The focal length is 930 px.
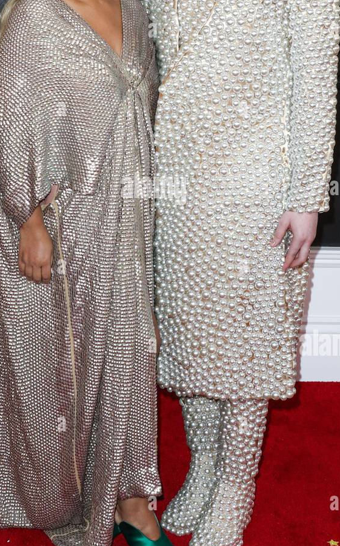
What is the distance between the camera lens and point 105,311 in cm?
223

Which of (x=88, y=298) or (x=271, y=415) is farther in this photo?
(x=271, y=415)

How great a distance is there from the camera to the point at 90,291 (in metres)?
2.24

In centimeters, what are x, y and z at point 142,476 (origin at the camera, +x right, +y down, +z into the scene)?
(-7, 52, 244)

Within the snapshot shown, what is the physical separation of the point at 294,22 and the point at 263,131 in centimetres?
26

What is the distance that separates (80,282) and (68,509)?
629 millimetres

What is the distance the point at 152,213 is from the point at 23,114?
416 mm

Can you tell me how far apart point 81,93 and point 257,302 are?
2.20 ft

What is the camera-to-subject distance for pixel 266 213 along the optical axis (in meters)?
2.24

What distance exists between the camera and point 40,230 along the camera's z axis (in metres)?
2.16

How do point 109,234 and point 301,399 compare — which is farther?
point 301,399

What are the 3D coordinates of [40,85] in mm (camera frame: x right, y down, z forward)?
(-289, -420, 2056)

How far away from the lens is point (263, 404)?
7.97 feet

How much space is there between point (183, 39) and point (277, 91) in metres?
0.26

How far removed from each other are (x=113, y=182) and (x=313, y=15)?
594mm

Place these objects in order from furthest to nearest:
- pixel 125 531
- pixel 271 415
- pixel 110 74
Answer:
pixel 271 415, pixel 125 531, pixel 110 74

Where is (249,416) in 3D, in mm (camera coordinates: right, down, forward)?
(204, 369, 2427)

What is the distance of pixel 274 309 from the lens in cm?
231

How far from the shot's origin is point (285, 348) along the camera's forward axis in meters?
2.34

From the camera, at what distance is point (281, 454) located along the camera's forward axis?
2.96 m

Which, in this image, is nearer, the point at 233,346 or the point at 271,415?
the point at 233,346

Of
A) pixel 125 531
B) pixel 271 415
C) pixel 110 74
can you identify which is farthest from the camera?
pixel 271 415

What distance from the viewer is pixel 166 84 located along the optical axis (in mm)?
2192
